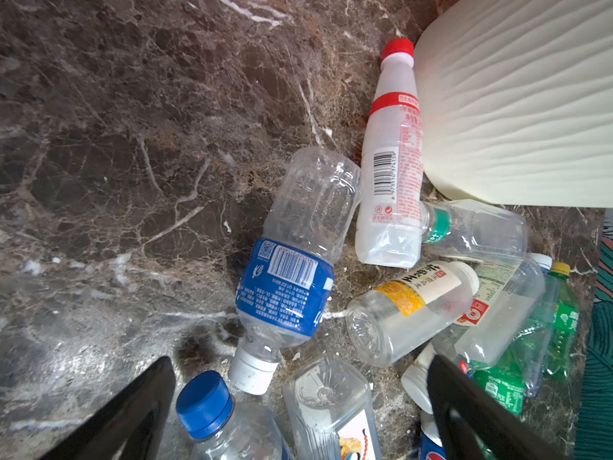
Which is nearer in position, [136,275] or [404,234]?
[136,275]

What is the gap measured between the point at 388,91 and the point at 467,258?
0.186m

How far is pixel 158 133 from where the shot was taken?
6.87 inches

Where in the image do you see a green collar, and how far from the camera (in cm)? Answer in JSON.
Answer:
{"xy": [440, 225], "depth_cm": 25.9}

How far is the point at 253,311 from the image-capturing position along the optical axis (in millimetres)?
162

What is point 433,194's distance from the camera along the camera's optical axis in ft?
1.054

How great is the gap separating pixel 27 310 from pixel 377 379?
11.66 inches

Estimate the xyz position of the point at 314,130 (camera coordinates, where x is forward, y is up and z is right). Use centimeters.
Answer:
(23.6, 8.6, 0.7)

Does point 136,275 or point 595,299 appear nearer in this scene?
point 136,275

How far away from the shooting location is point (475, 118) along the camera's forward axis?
0.757ft

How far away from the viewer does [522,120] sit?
0.670ft

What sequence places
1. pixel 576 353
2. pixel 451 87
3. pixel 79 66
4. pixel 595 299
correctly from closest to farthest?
1. pixel 79 66
2. pixel 451 87
3. pixel 576 353
4. pixel 595 299

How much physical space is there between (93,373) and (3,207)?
0.348ft

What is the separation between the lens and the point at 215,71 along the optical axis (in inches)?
7.54

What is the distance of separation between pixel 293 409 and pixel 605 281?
0.845 m

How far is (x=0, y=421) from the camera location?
14.3 cm

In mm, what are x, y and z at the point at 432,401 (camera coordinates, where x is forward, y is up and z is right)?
(97, -58, 46)

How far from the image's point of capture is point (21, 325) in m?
0.144
